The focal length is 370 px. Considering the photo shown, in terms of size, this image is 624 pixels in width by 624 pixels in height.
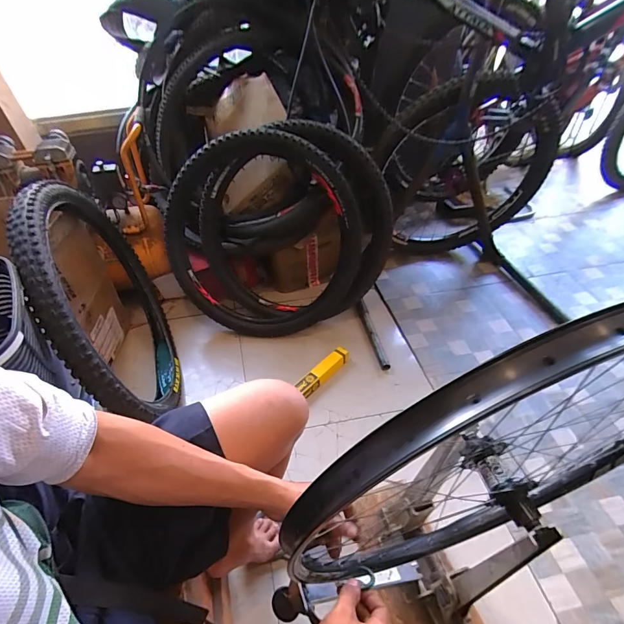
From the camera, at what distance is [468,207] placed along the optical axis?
73.87 inches

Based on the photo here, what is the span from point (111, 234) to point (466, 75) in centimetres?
115.5

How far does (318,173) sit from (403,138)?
36.1cm

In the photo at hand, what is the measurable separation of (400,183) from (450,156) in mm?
232

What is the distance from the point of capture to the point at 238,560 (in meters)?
0.706

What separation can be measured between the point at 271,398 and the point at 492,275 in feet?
4.678

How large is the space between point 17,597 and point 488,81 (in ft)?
4.900

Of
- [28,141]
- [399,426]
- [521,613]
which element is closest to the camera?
[399,426]

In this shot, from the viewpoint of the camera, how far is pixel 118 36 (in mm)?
1267

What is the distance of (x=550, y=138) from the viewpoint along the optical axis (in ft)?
4.745

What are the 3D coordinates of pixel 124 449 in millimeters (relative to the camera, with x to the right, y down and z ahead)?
(-199, 146, 365)

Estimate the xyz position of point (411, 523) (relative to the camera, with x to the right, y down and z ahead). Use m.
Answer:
(0.211, 0.461, 0.763)

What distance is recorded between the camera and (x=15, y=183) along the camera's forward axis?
1.166 m

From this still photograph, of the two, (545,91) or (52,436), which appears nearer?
(52,436)

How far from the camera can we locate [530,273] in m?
1.714

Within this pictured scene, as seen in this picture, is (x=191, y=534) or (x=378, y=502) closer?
(x=191, y=534)

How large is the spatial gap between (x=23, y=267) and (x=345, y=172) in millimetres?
905

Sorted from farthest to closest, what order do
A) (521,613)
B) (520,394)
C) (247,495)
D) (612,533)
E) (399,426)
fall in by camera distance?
(612,533)
(521,613)
(247,495)
(399,426)
(520,394)

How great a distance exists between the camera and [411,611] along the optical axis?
729mm

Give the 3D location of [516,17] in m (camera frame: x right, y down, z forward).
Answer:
(0.655, -0.938, 1.389)

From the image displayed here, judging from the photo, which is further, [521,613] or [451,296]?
[451,296]

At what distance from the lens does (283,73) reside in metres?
1.240

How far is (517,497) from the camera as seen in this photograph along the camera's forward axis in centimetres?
44.5
